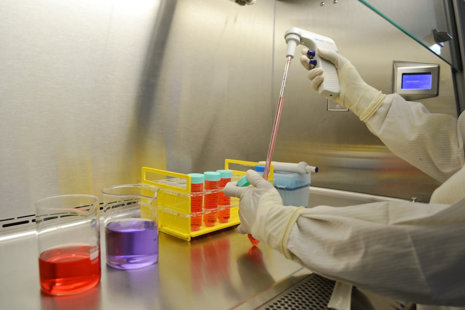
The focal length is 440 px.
Compared to 0.04 meters, is the beaker with purple liquid @ (130,226) wider?
[1] Yes
[2] No
Answer: 1
What width must the gripper clear to close on the glass beaker @ (69,243)?
[1] 0.083 meters
[2] 0.229 meters
[3] 0.138 meters
Answer: 1
The glass beaker @ (69,243), length end to end?
[1] 0.076 meters
[2] 0.245 meters
[3] 0.136 meters
Answer: 3
Which of the white latex glove @ (264,212) and the pipette controller is at the greater distance from the camera?
[1] the pipette controller
[2] the white latex glove
Answer: 1
The glass beaker @ (69,243) from the white latex glove @ (264,212), distance?
[1] 0.600 meters
[2] 0.138 meters
[3] 0.288 meters
Answer: 3
